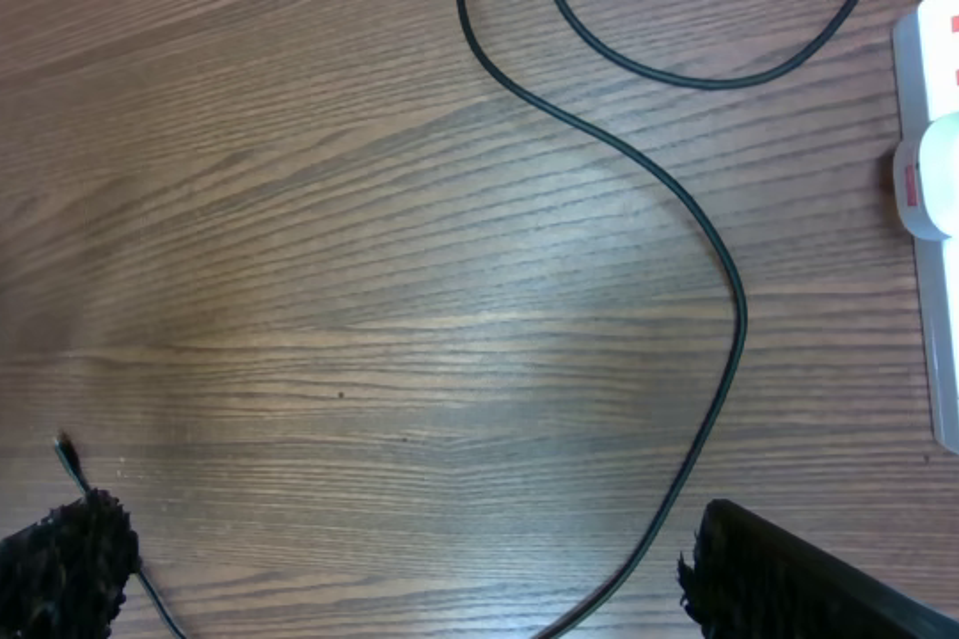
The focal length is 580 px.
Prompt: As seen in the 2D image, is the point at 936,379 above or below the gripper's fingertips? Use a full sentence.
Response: In the 2D image, the point at 936,379 is above the gripper's fingertips.

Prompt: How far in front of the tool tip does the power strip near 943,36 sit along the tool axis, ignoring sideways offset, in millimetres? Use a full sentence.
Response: The axial distance from the jaws to the power strip near 943,36 is 198 millimetres.

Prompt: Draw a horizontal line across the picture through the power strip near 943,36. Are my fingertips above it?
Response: No.

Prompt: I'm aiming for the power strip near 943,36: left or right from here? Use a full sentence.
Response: Compared with the jaws, the power strip near 943,36 is off to the right.

